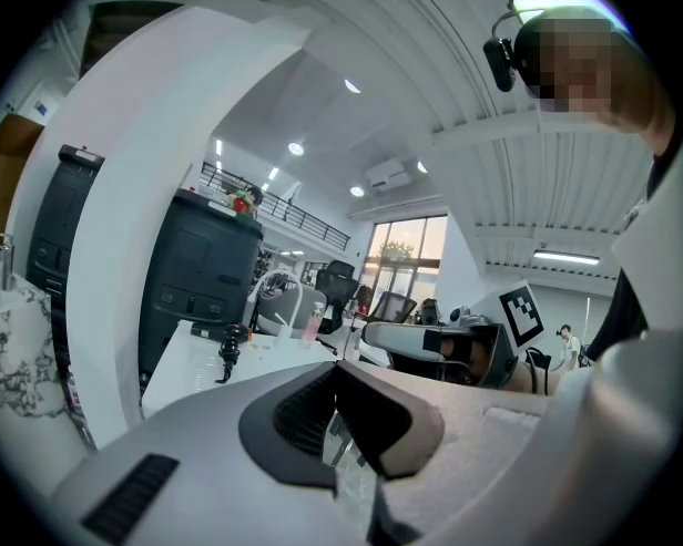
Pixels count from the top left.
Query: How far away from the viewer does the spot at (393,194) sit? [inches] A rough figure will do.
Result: 230 in.
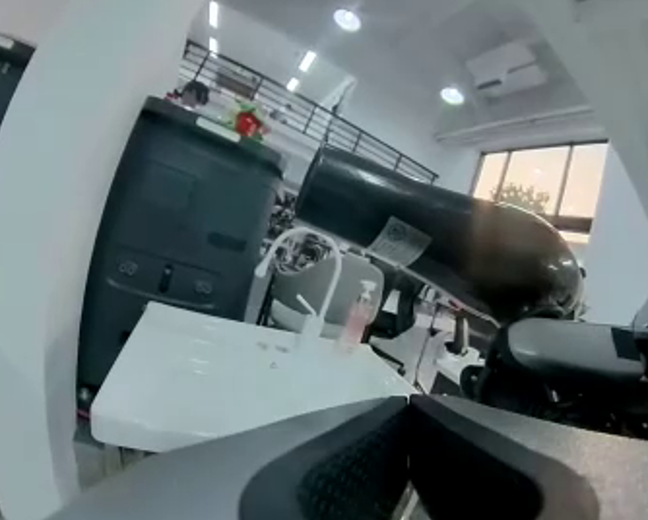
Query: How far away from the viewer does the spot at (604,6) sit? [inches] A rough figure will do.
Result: 32 in.
